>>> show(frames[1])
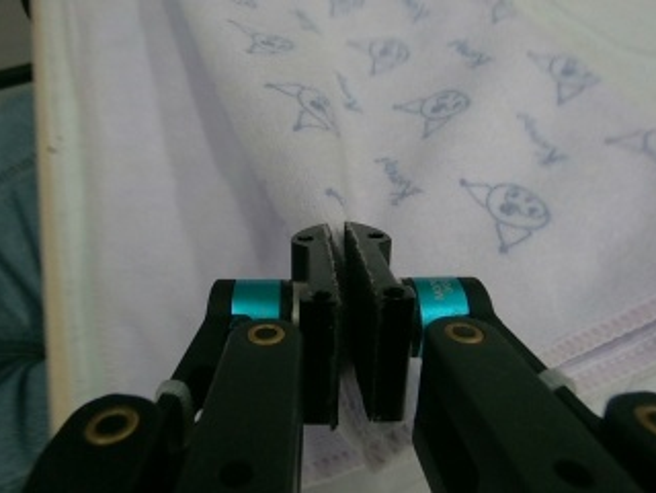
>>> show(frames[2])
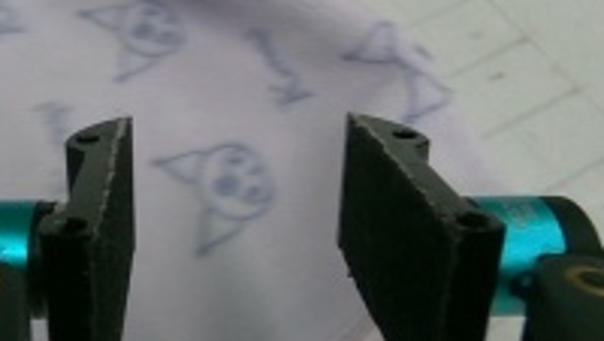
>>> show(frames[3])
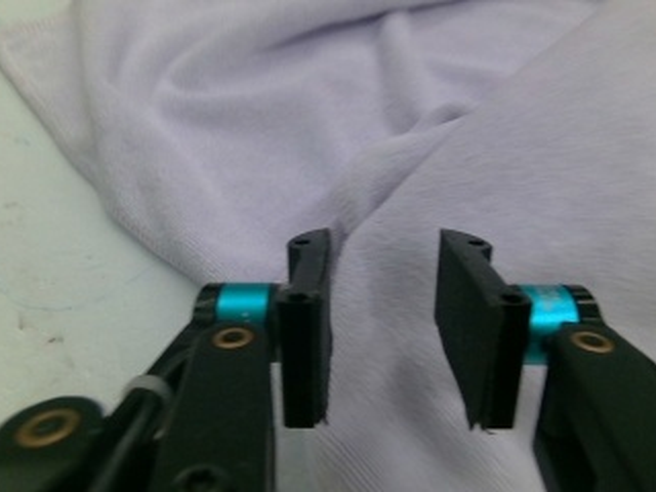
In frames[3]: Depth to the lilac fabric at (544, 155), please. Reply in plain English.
16.0 cm or so.
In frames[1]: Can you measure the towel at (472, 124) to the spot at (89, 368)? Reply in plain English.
Estimated: 17.8 cm.
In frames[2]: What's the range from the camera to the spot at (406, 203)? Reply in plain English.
Maybe 8.7 cm.
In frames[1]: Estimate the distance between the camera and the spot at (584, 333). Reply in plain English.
Roughly 13.4 cm from the viewpoint.
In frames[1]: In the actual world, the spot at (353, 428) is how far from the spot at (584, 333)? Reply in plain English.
Best guess: 7.7 cm.
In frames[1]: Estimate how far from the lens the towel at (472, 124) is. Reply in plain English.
I'd estimate 19.8 cm.
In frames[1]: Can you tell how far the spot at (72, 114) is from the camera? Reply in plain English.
I'd say 20.8 cm.
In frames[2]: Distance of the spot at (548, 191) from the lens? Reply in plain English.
It's 17.5 cm away.
